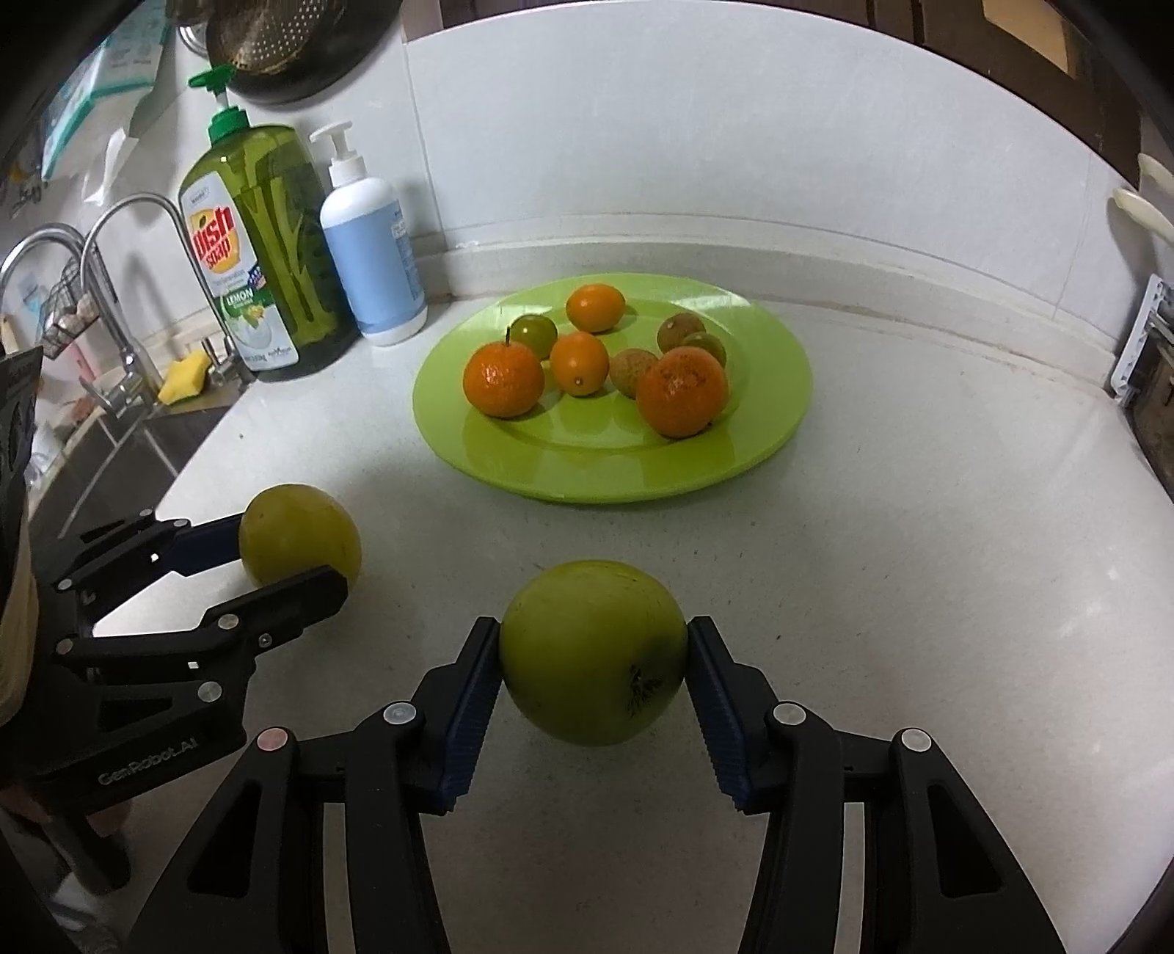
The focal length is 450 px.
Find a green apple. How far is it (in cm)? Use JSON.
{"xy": [593, 650], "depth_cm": 9.5}
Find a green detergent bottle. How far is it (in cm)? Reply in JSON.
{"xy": [263, 282], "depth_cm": 23.5}
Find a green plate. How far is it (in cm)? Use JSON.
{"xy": [577, 448], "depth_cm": 20.9}
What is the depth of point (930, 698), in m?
0.121
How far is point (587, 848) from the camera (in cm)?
10.8
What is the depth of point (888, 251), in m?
0.263
